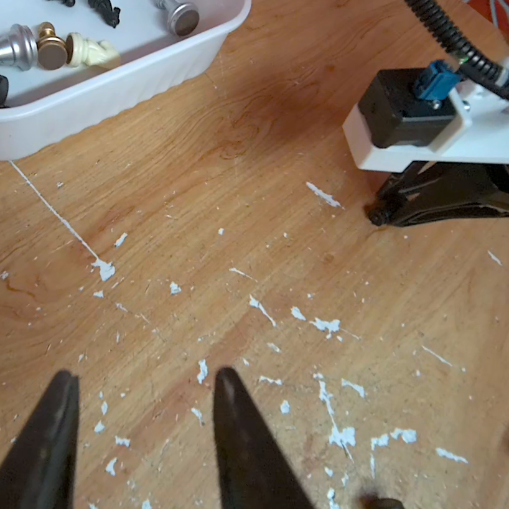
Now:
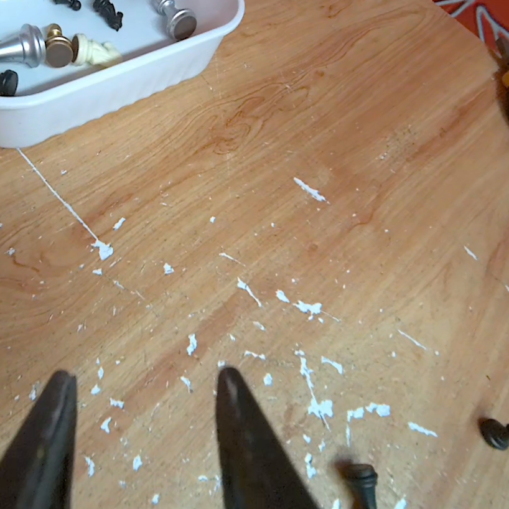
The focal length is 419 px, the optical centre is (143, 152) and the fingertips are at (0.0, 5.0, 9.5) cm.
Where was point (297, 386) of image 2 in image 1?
[317, 413]
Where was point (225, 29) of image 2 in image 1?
[232, 24]
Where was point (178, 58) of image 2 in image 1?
[181, 57]
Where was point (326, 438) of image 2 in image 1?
[349, 470]
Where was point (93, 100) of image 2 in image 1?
[90, 106]
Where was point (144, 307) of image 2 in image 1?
[149, 331]
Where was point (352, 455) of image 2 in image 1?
[378, 488]
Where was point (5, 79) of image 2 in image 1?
out of view
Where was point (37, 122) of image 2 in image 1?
[29, 133]
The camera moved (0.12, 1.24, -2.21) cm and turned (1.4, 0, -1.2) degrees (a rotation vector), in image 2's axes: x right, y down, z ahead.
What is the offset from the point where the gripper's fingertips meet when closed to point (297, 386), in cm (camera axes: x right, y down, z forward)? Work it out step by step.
Same point in image 1: (317, 413)
Lens distortion: small
Corrected for the turn = (317, 413) rotated by (-1.4, 0, 1.2) degrees = (314, 431)
Parallax in y = 431 − 386 = 45 px
Pixels from centre = 431 − 152 = 279 px
Depth = (focal length × move down − pixels from centre × move ahead) / parallax = (419 × 1.24 − 279 × (-2.21)) / 45 = (519.56 − (-616.59)) / 45 = 1136.15 / 45 = 25.2 cm
Right of the camera ≈ 9.3 cm
Down from the camera ≈ 13.1 cm
Offset = (right, down, depth) − fingertips = (9.3, 13.1, 25.2) − (0.0, 5.0, 9.5) = (9.3, 8.1, 15.7) cm
Between the fingers? no
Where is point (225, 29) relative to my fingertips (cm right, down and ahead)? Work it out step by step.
Same point in image 1: (232, 24)
Lens distortion: small
Corrected for the turn = (232, 24) rotated by (-1.4, 0, 1.2) degrees = (234, 37)
Parallax in x = 234 − 225 = 9 px, too small to triangulate
Estimated depth ≈ 31.6 cm
Right of the camera ≈ 6.2 cm
Down from the camera ≈ -8.7 cm
Offset = (right, down, depth) − fingertips = (6.2, -8.7, 31.6) − (0.0, 5.0, 9.5) = (6.2, -13.7, 22.1) cm
Between the fingers? no
